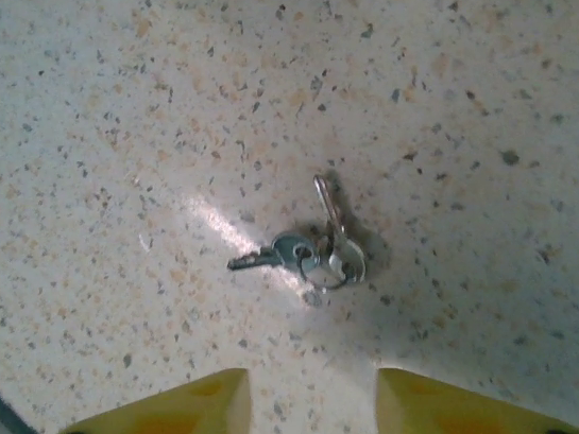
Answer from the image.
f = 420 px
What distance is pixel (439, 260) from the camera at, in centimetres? 10.4 cm
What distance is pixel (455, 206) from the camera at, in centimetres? 10.1 cm
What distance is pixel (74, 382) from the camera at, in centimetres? 16.0 cm
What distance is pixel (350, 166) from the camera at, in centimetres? 11.0 cm
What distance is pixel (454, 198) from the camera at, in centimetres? 10.1 cm
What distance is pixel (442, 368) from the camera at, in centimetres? 10.7 cm
